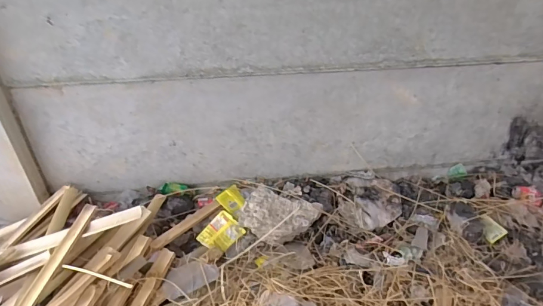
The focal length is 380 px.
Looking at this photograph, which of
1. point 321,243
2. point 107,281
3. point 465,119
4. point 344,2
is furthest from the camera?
point 465,119

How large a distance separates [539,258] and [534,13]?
2.293 ft

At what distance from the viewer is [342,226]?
117.0 cm

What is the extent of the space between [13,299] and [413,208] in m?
1.133

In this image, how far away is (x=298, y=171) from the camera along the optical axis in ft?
4.236

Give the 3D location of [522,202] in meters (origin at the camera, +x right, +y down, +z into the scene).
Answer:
(0.832, 0.165, 1.258)

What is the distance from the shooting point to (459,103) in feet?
4.025

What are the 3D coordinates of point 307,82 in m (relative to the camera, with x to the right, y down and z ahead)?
(0.103, -0.206, 1.104)

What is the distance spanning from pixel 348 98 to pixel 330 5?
0.289 meters

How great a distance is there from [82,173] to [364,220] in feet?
2.919

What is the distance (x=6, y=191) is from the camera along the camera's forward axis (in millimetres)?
1115

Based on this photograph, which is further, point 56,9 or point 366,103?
point 366,103

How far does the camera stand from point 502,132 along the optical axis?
1287 mm

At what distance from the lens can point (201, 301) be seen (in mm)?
954

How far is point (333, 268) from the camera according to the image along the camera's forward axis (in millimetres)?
1028

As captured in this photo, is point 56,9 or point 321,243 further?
point 321,243

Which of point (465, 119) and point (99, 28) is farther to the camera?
point (465, 119)

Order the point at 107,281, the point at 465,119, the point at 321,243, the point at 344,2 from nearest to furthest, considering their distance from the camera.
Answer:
1. the point at 107,281
2. the point at 344,2
3. the point at 321,243
4. the point at 465,119

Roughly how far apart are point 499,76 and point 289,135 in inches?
26.48

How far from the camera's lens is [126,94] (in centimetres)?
107.9

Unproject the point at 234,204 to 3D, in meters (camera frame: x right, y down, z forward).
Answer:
(-0.118, 0.166, 1.218)

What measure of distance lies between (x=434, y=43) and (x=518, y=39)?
0.840 feet

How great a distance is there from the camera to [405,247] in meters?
1.108
